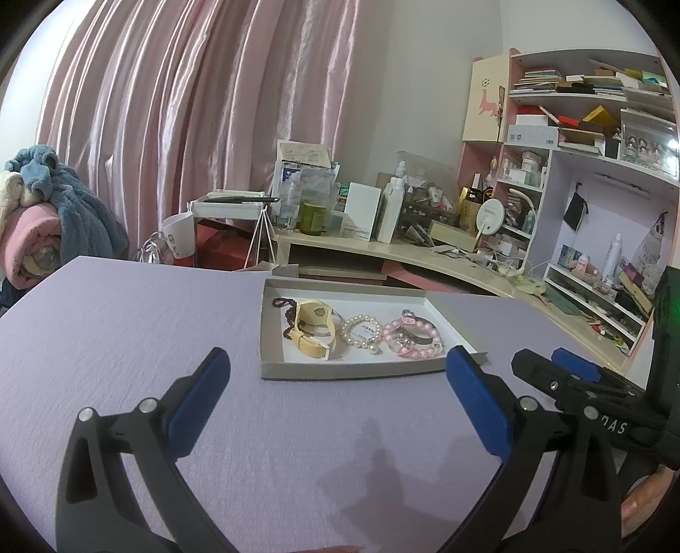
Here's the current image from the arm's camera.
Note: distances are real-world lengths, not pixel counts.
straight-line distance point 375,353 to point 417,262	0.565m.
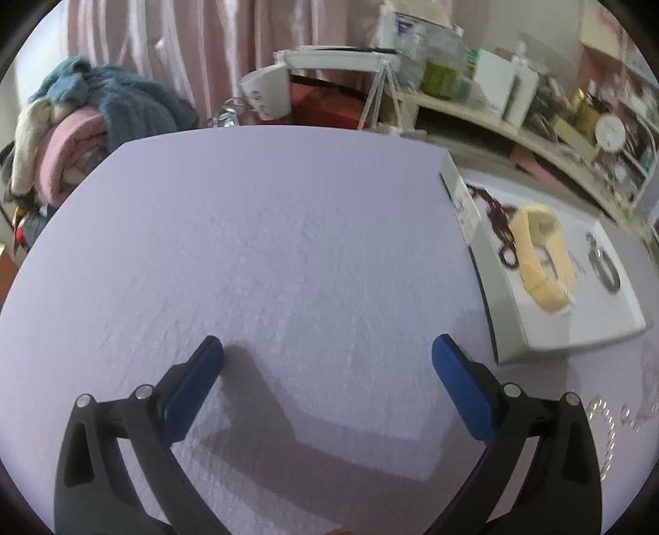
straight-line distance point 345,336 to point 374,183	0.135m.
